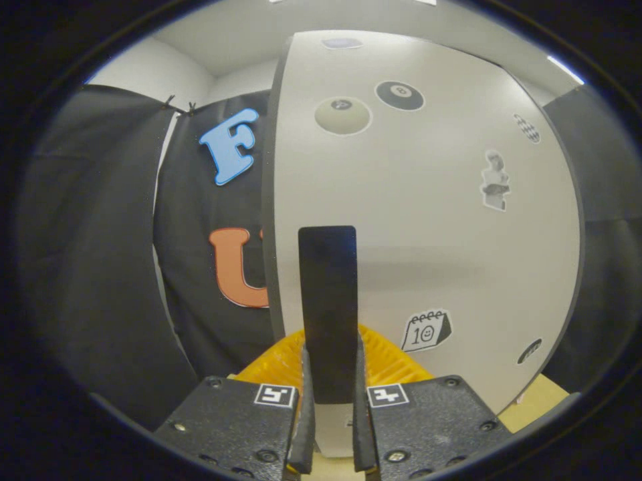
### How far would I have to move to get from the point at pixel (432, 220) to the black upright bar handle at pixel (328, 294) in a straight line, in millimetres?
Looks like 102 mm.

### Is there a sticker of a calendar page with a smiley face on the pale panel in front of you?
Yes, there is a calendar sticker with a smiley face on the pale panel.

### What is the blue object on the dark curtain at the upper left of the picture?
It is a blue letter F.

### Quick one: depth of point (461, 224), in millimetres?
146 mm.

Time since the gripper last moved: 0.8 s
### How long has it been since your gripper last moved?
It has been 0.8 s since my gripper last moved.

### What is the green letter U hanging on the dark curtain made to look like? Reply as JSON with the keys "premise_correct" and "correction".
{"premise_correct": false, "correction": "The letter U on the dark curtain is orange, not green."}

